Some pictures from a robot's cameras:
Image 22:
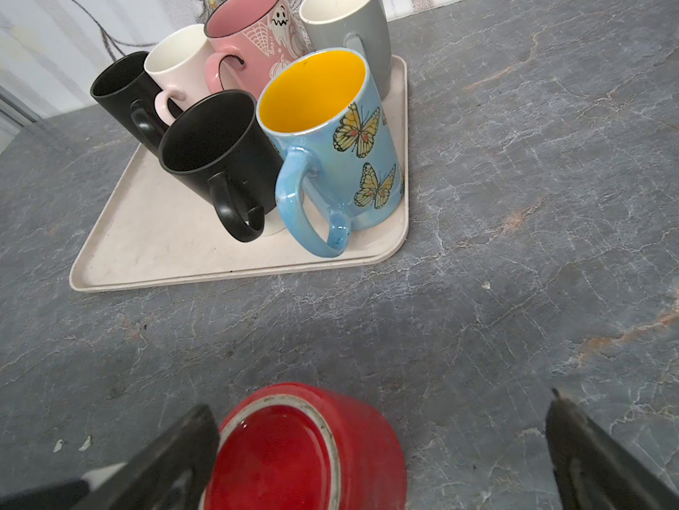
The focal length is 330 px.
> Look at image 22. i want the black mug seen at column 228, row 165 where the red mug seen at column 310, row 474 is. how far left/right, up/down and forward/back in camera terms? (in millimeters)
84 mm right, 143 mm down, 107 mm back.
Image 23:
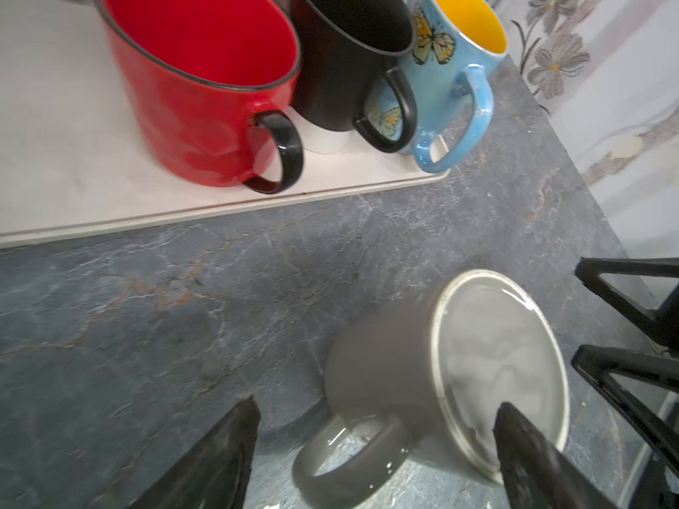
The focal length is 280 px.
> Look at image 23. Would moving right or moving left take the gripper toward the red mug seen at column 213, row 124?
Left.
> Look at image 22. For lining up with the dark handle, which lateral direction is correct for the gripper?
Left.
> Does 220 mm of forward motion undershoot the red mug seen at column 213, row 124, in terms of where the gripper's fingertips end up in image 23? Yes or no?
No.
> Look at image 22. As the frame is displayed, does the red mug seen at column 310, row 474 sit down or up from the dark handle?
Down.
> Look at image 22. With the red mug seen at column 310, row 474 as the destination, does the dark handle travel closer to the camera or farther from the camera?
Closer.
